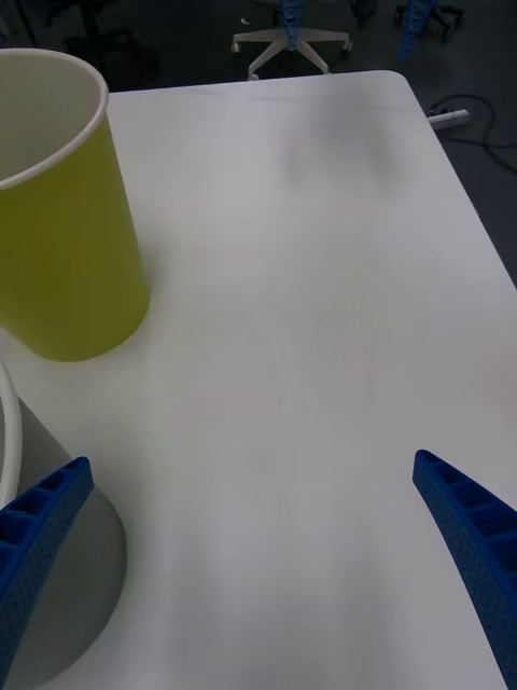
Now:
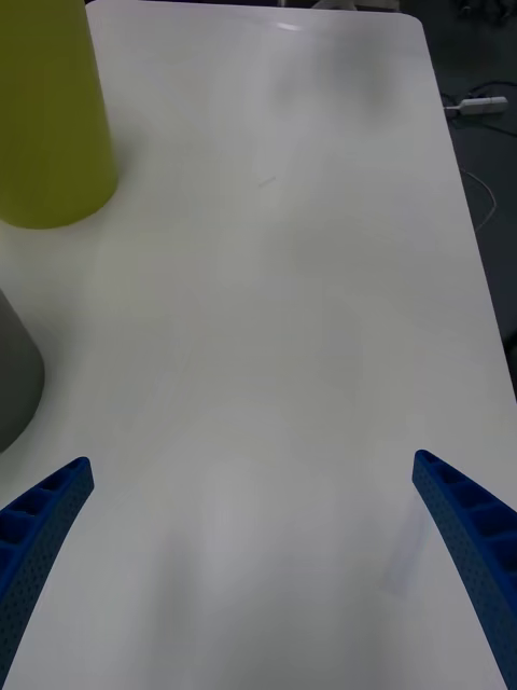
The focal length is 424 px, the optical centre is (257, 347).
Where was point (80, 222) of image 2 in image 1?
[120, 346]
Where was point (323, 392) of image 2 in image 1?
[418, 505]
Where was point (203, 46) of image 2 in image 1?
[199, 132]
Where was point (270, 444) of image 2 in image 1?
[379, 576]
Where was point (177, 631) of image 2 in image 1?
out of view
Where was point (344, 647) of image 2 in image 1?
out of view
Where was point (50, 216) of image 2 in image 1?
[90, 348]
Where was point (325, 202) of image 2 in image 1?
[364, 285]
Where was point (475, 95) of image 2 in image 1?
[437, 111]
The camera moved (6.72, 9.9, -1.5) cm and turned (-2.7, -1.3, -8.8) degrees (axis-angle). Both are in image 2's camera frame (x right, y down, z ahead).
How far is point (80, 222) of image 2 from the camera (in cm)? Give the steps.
Same point in image 1: (120, 346)
Lens distortion: small
With the camera's turn undone = (120, 346) rotated by (2.7, 1.3, 8.8) degrees = (133, 306)
Parallax in y = 306 - 222 = 84 px
Pixels from centre = 306 - 347 = -41 px
Depth = (focal length · move down - pixels from centre · move ahead) / parallax = (424 · 9.9 - (-41) · (-1.5)) / 84 = (4197.6 - 61.5) / 84 = 4136.1 / 84 = 49.2 cm
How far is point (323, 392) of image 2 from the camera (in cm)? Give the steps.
Same point in image 1: (418, 505)
Lens distortion: small
With the camera's turn undone = (418, 505) rotated by (2.7, 1.3, 8.8) degrees = (402, 507)
Parallax in y = 507 - 392 = 115 px
Pixels from centre = 507 - 347 = 160 px
Depth = (focal length · move down - pixels from centre · move ahead) / parallax = (424 · 9.9 - 160 · (-1.5)) / 115 = (4197.6 - (-240)) / 115 = 4437.6 / 115 = 38.6 cm
